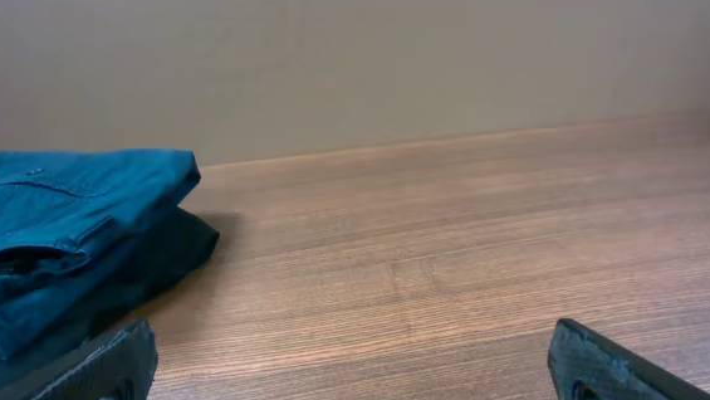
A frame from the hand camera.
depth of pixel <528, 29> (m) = 0.563
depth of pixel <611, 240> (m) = 0.393
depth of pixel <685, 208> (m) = 0.432
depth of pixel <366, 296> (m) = 0.353
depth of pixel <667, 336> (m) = 0.296
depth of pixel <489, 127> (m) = 0.637
